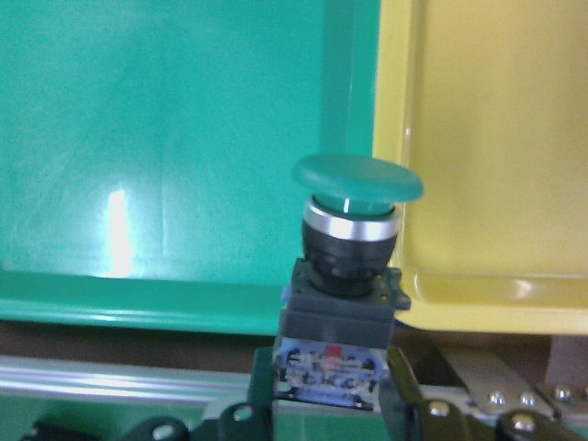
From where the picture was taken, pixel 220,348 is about 0.26 meters away.
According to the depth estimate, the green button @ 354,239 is 0.12 meters from the camera.
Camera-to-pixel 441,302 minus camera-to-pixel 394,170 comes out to 0.09 meters.
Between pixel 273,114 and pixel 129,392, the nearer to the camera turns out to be pixel 129,392.
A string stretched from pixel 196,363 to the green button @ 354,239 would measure 0.18 meters.
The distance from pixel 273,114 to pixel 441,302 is 0.14 meters.
